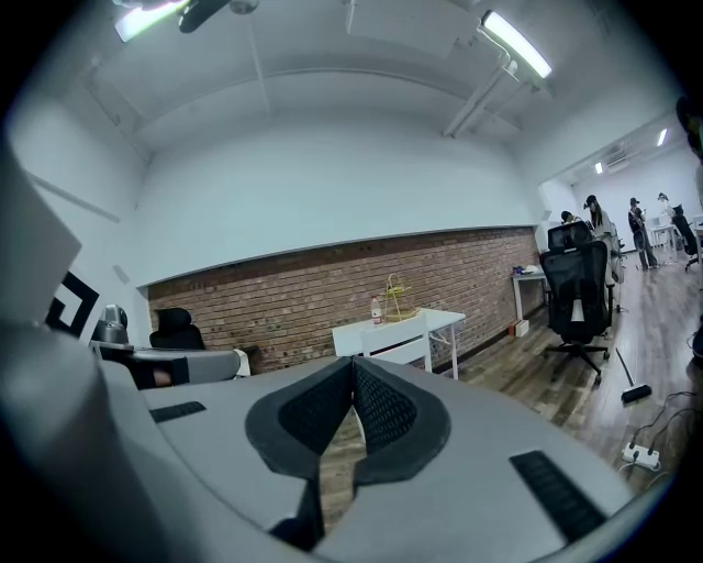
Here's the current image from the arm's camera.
Prompt: What's the distance from my viewpoint to the white chair seen at x=399, y=346? Answer in a sentence.
Response: The white chair seen at x=399, y=346 sits 0.82 m from the camera.

Prompt: Quick one: how much further out is the point at x=501, y=209 than the point at x=303, y=346? Answer in a sentence.
Response: The distance from the camera to the point at x=501, y=209 minus the distance to the point at x=303, y=346 comes out to 0.39 m.

Prompt: Does the camera see the point at x=236, y=158 from a shorter distance than the point at x=417, y=135?
Response: Yes.

Prompt: How far is the white chair seen at x=399, y=346 from the point at x=501, y=209? Answer in a sentence.
Response: The white chair seen at x=399, y=346 and the point at x=501, y=209 sit about 2.34 m from each other.

Prompt: In the actual world, the point at x=303, y=346 is how far from the point at x=462, y=361? Answer in a sentence.
Response: The distance from the point at x=303, y=346 to the point at x=462, y=361 is 1.69 m.

